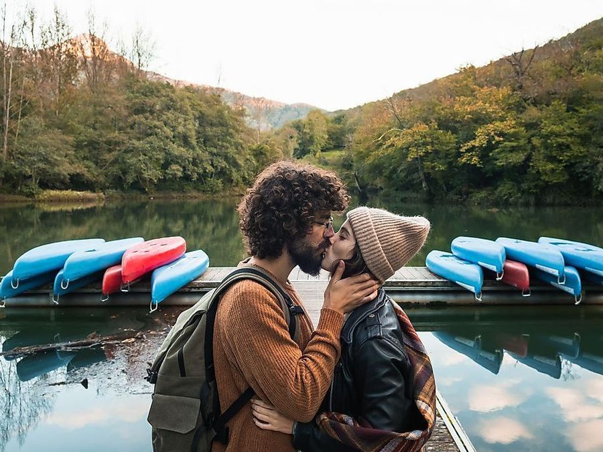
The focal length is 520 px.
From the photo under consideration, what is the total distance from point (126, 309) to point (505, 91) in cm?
2475

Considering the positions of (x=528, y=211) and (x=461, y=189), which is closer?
(x=528, y=211)

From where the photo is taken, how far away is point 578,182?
25.4 metres

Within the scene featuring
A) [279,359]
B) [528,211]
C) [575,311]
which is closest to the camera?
[279,359]

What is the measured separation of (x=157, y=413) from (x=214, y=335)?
26 cm

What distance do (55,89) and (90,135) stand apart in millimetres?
4076

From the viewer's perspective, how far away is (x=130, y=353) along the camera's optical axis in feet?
17.2

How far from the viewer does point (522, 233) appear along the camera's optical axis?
14.5 m

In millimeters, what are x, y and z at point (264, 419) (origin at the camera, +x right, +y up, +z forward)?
(-88, -471, 1280)

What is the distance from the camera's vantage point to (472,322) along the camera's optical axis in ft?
21.4

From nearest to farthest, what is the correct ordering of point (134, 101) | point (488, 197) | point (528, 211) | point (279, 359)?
point (279, 359)
point (528, 211)
point (488, 197)
point (134, 101)

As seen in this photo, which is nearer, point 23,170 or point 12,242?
point 12,242

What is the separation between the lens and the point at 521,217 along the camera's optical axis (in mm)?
19692

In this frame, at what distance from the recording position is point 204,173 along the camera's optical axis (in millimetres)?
36676

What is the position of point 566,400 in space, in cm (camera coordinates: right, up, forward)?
(225, -148, 439)

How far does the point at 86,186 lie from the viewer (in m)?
31.3

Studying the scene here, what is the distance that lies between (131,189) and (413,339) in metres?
34.1

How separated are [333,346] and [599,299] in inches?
272

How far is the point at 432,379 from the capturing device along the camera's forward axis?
4.43 feet

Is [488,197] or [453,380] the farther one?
[488,197]

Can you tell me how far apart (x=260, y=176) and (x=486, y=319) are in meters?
5.89

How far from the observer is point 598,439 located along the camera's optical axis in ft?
12.1

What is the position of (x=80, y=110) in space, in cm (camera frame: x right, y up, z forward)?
(-1315, 691, 3167)
